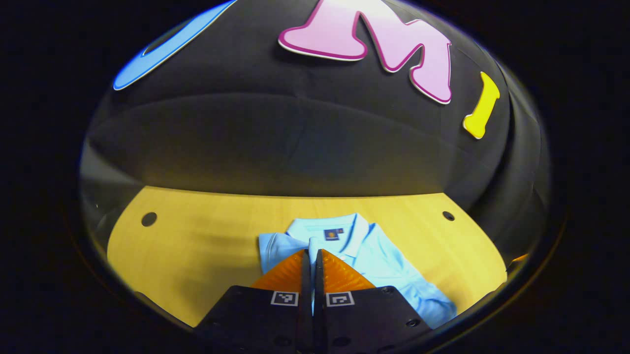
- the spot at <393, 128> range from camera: 9.6 in
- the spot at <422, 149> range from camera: 11.5 in
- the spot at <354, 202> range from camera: 15.1 in
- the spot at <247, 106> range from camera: 7.0 in
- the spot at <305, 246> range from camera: 9.8 in
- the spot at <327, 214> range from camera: 13.3 in
